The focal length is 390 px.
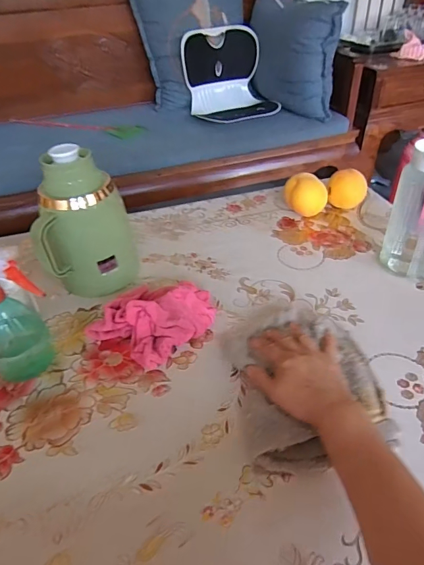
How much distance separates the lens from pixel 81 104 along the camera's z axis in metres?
1.782

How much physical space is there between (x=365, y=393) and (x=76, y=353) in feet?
1.286

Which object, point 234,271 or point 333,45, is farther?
point 333,45

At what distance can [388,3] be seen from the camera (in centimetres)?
196.0

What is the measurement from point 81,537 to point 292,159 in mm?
1448

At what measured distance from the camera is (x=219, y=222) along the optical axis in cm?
82.0

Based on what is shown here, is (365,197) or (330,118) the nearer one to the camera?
(365,197)

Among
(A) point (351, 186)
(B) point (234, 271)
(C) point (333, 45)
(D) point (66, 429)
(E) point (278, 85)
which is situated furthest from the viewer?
(E) point (278, 85)

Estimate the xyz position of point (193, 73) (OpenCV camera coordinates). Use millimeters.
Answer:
(-78, -869, 1620)

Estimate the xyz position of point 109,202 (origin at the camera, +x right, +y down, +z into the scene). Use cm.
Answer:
(-15.9, -12.4, 60.6)

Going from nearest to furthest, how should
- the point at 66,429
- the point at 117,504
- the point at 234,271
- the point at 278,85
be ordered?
the point at 117,504, the point at 66,429, the point at 234,271, the point at 278,85

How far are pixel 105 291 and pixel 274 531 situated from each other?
433 mm

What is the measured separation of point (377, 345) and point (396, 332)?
41 millimetres

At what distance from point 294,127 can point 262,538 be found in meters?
1.453

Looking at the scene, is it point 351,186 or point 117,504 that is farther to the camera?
point 351,186

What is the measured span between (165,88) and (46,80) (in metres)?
0.515

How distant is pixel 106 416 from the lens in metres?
0.480

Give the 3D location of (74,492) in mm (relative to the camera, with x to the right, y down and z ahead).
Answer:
(-145, 222, 411)

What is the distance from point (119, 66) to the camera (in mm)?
1768

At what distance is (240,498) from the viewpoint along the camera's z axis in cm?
39.9

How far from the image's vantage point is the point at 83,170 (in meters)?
0.578

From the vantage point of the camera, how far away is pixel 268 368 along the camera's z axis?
488mm

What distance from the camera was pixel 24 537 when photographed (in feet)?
1.255
